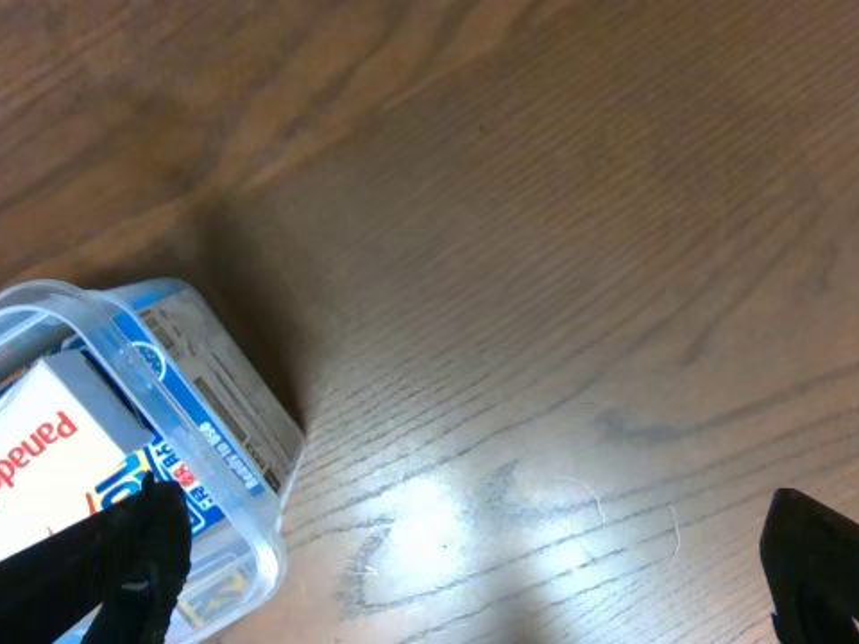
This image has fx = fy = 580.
The gap between the jaw tips and the container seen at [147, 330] is about 6.8 inches.
